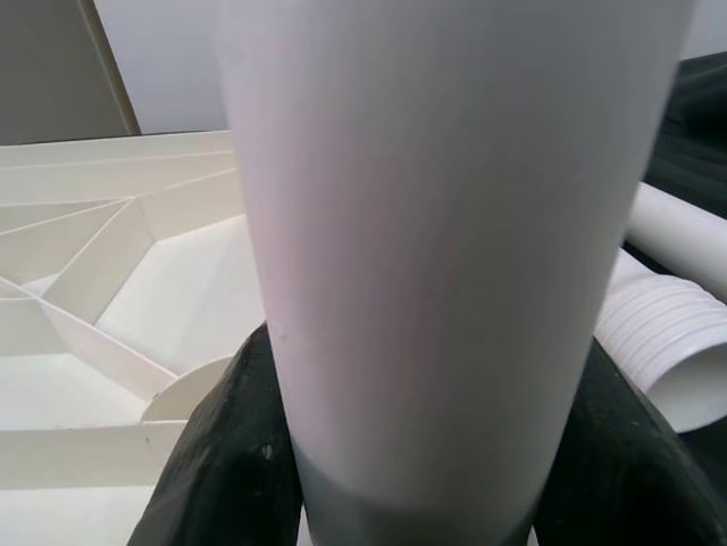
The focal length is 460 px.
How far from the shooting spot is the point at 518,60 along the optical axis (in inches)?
1.60

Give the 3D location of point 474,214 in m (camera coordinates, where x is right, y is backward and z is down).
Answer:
(0.011, -0.047, -0.005)

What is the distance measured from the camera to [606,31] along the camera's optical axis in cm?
4.1

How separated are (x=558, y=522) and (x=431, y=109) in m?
0.056

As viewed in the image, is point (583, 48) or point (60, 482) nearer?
point (583, 48)

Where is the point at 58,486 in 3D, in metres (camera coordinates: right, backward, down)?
(-0.114, -0.170, 0.082)

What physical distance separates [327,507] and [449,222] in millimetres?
42

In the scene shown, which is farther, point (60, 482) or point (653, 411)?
point (60, 482)

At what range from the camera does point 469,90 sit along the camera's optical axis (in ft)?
0.137

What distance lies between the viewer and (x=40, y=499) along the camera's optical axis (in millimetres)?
167

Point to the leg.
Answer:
[443, 229]

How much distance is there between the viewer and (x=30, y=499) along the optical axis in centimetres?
16.8

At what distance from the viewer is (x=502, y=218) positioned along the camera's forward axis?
4.8 centimetres

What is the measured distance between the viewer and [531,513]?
0.062 meters

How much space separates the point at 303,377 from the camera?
54mm

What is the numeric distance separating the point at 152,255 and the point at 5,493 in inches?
7.11

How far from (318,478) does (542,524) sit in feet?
0.103
